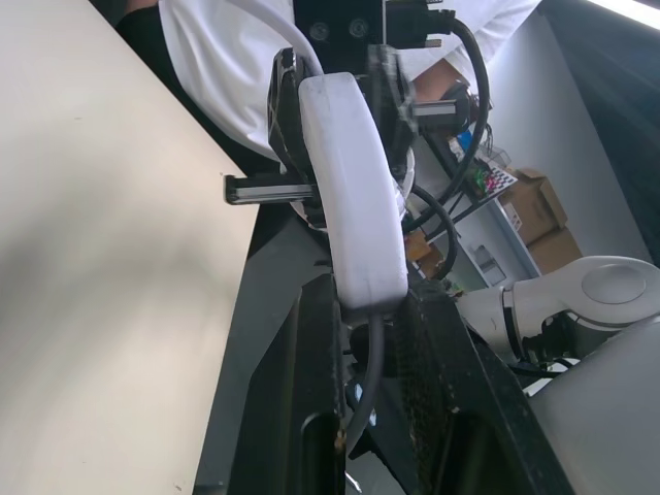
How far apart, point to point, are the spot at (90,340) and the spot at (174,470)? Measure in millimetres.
99 mm or so.
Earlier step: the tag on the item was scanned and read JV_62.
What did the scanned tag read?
The scanned tag read JV_62.
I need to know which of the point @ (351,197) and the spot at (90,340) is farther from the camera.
It would be the spot at (90,340).
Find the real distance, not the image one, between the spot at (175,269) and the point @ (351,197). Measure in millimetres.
Just about 329 mm.
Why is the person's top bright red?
It isn't red; it's white.
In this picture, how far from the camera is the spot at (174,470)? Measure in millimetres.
Close to 256 mm.
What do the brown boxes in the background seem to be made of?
They seem to be made of cardboard.
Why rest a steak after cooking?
Resting lets the juices settle so that less runs out when the steak is cut.
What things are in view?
There are black grippers, a white block-like object with cables, a pale tabletop, a white robot arm, cardboard boxes and part of a person.
